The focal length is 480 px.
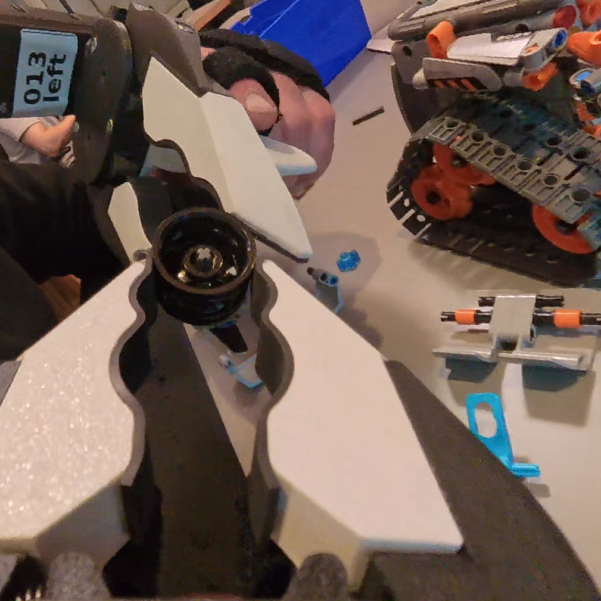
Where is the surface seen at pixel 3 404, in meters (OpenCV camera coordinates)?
(-0.051, 0.018, 0.073)

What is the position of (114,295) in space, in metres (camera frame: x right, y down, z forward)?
(-0.044, -0.001, 0.106)

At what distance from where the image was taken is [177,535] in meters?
0.222

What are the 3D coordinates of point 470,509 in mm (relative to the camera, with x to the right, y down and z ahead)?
(22, 29, 73)

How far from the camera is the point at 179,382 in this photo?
31.4 cm

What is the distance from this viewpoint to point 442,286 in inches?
11.37

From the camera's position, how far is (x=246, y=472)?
0.257 m

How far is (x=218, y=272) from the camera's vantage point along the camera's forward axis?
0.141m

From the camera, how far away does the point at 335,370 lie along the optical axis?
3.71 inches

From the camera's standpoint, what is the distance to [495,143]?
236 mm

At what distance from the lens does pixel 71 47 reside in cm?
20.4

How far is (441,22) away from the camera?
0.785 feet
